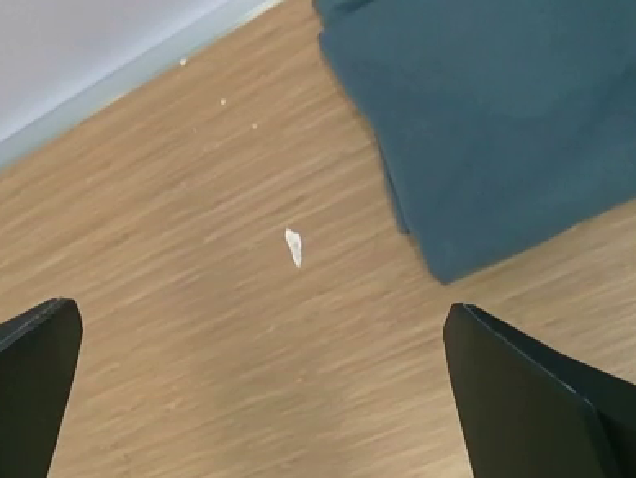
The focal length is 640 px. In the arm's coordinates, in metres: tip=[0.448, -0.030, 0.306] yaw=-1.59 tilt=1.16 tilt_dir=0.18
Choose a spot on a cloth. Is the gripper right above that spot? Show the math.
Cloth: pixel (540, 74)
Going straight down, the gripper lands at: (448, 373)
Gap right in the image ≈ 0.071 m
Gap up in the image ≈ 0.177 m
Image right, in the arm's axes = (cos(yaw), sin(yaw)) = (cos(-1.59), sin(-1.59)) = (-0.019, -1.000)
Image up, in the arm's axes = (-sin(yaw), cos(yaw)) = (1.000, -0.019)
Move = gap right * image right + gap up * image up = 0.071 * (-0.019, -1.000) + 0.177 * (1.000, -0.019) = (0.176, -0.074) m
Target = tip + move = (0.448, -0.030) + (0.176, -0.074) = (0.624, -0.104) m
Distance to move = sqrt(0.176^2 + (-0.074)^2) = 0.191 m
Lined up (within 0.02 m)? 0.191 >= 0.02, so no
